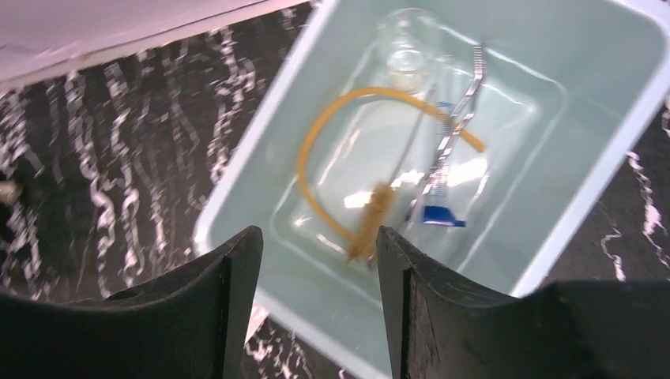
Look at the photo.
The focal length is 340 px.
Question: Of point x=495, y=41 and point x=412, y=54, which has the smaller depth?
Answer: Point x=495, y=41

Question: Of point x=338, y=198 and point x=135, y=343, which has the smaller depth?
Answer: Point x=135, y=343

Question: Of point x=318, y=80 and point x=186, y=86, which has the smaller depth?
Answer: Point x=318, y=80

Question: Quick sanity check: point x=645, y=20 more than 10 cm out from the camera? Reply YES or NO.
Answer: YES

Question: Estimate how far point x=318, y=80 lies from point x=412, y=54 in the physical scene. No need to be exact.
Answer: 13 cm

